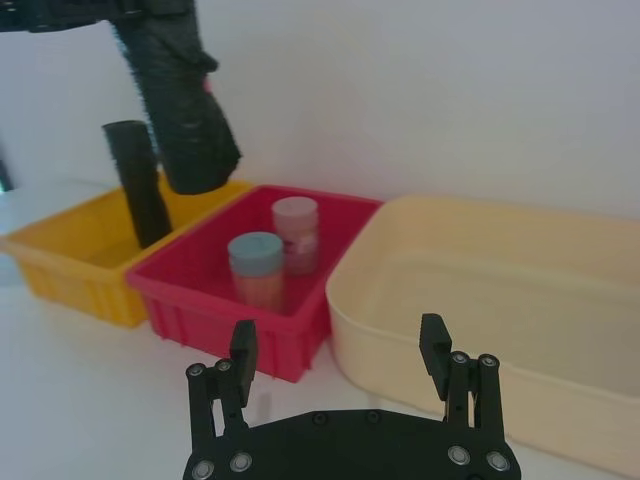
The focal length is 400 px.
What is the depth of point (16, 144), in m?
0.789
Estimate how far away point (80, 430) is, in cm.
29.3
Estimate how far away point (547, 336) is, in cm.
36.8
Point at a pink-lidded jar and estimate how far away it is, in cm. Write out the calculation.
Location: (294, 212)
Endpoints: (294, 197), (299, 274)
Apparent size = √((299 − 294)² + (274 − 197)²) = 77 px
Physical size ≈ 8.9 cm
Distance = focal length × physical size / apparent size = 400 × 8.9 / 77 = 46.2 cm
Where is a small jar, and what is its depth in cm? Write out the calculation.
Location: (256, 252)
Endpoints: (232, 272), (282, 272)
Apparent size = 282 − 232 = 50 px
Physical size ≈ 4.5 cm
Distance = focal length × physical size / apparent size = 400 × 4.5 / 50 = 36.0 cm
